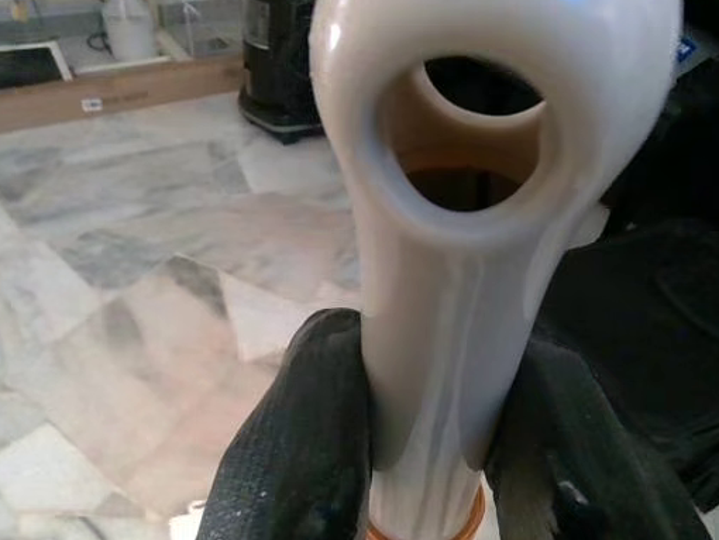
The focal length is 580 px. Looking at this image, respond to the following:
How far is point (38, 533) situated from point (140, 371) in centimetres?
29.0

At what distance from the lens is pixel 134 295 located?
114.7cm

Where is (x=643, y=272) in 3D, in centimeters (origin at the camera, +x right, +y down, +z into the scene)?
(46.5, 0.4, 92.5)

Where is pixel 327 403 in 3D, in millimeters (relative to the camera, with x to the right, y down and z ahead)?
(-4, 16, 67)

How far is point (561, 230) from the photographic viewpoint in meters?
0.060

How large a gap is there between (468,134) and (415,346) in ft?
0.083

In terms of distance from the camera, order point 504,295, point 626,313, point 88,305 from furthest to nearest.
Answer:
point 88,305 > point 626,313 > point 504,295

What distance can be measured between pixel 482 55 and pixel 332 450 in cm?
4.6

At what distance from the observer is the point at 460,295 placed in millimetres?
61

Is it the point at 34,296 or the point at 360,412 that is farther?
the point at 34,296

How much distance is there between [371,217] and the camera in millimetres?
61

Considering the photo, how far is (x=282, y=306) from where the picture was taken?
45.09 inches

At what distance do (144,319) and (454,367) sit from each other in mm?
1117

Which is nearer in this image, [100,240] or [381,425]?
[381,425]

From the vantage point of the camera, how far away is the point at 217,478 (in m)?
0.063

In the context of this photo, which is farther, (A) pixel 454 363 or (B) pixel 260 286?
(B) pixel 260 286

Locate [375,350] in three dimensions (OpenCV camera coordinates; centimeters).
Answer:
(0.2, 1.0, 7.3)

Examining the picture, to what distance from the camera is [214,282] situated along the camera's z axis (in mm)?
1188

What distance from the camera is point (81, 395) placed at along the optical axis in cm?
96.2

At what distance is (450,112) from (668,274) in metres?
0.999

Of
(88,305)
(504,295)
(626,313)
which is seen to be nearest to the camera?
(504,295)

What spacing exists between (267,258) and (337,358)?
3.931ft

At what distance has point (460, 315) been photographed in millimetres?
63
